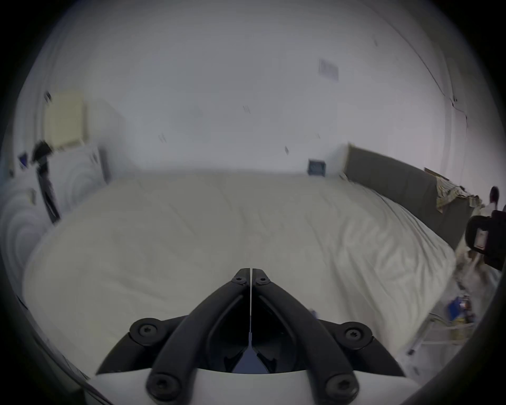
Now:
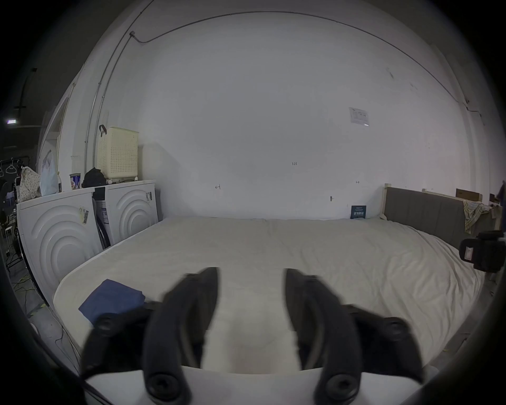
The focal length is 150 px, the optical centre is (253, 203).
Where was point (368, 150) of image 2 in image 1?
[334, 106]
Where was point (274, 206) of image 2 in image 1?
[223, 156]
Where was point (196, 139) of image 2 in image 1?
[141, 89]
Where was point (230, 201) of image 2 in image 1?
[175, 152]
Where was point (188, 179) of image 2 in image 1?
[132, 134]
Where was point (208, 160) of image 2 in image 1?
[152, 110]
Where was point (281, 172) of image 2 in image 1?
[231, 119]
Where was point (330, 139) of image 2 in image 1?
[290, 88]
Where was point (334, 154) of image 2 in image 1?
[294, 104]
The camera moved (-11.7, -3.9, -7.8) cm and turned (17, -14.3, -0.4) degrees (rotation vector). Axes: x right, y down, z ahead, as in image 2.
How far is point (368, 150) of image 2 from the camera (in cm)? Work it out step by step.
Match in image 1: (334, 106)
Lens distortion: too large to triangulate
Depth ≈ 107.5 cm
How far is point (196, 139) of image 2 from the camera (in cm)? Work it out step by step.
Match in image 1: (141, 89)
Lens distortion: too large to triangulate
Depth ≈ 119.6 cm
